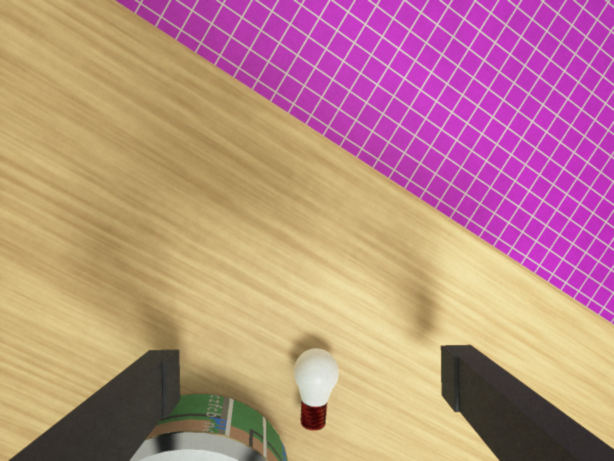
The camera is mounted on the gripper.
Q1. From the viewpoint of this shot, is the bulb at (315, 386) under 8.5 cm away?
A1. no

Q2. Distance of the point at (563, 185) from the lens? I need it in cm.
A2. 91.8 cm.

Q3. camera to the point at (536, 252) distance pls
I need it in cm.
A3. About 93.5 cm.

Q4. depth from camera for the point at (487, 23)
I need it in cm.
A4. Close to 84.2 cm.

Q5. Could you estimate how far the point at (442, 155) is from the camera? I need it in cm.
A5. Its depth is about 87.2 cm.

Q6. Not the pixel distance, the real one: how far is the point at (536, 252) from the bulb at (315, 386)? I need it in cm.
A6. Looks like 95.1 cm.

